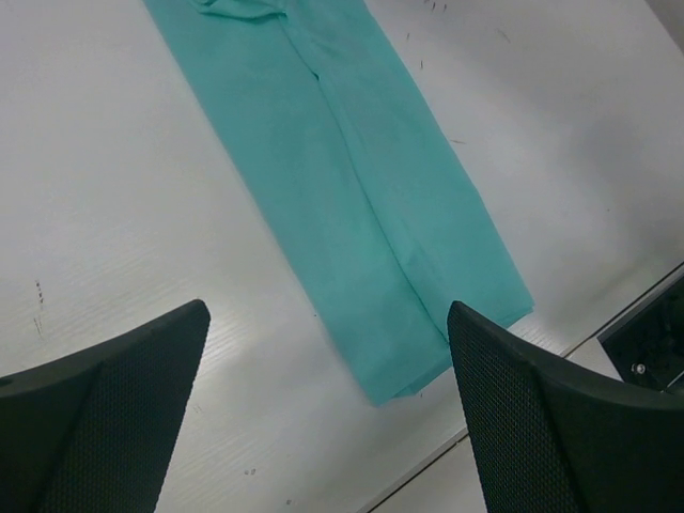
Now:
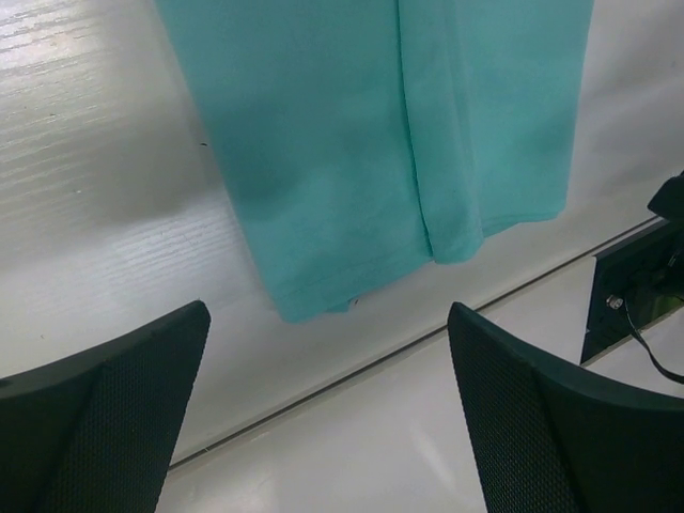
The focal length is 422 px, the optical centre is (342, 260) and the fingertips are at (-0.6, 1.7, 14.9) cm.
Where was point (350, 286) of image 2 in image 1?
[406, 375]
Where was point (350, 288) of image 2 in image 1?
[406, 375]
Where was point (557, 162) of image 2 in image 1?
[509, 275]
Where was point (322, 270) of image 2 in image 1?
[388, 369]
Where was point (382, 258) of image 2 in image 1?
[420, 355]
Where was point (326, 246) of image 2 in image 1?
[387, 354]
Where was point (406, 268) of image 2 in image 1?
[436, 358]
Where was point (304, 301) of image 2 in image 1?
[382, 389]
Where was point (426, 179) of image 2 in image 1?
[428, 304]
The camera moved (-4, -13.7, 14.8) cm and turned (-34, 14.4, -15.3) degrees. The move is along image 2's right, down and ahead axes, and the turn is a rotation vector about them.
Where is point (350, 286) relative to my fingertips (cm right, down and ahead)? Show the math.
In image 1: (406, 375)
Lens distortion: small
Without the rotation = (406, 375) rotated by (34, -14.4, 15.3) degrees = (299, 117)
Parallax in y = 117 - 286 = -169 px
Pixels from centre = 117 - 260 = -143 px
Depth = (focal length · move down - pixels from centre · move ahead) / parallax = (422 · (-13.7) - (-143) · 14.8) / (-169) = (-5781.4 - (-2116.4)) / (-169) = -3665 / (-169) = 21.7 cm
Right of the camera = (x - centre x) · depth / focal length = (350 - 342) · 21.7 / 422 = 0.4 cm
Down from the camera = (y - centre y) · depth / focal length = (286 - 260) · 21.7 / 422 = 1.3 cm
Offset = (right, down, depth) - fingertips = (0.4, 1.3, 21.7) - (-0.6, 1.7, 14.9) = (1.0, -0.4, 6.8) cm
Between the fingers? no
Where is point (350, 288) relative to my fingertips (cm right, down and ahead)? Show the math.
In image 1: (406, 375)
Lens distortion: small
Without the rotation = (406, 375) rotated by (34, -14.4, 15.3) degrees = (299, 117)
Parallax in y = 117 - 288 = -171 px
Pixels from centre = 117 - 260 = -143 px
Depth = (focal length · move down - pixels from centre · move ahead) / parallax = (422 · (-13.7) - (-143) · 14.8) / (-171) = (-5781.4 - (-2116.4)) / (-171) = -3665 / (-171) = 21.4 cm
Right of the camera = (x - centre x) · depth / focal length = (350 - 342) · 21.4 / 422 = 0.4 cm
Down from the camera = (y - centre y) · depth / focal length = (288 - 260) · 21.4 / 422 = 1.4 cm
Offset = (right, down, depth) - fingertips = (0.4, 1.4, 21.4) - (-0.6, 1.7, 14.9) = (1.0, -0.3, 6.5) cm
Between the fingers? no
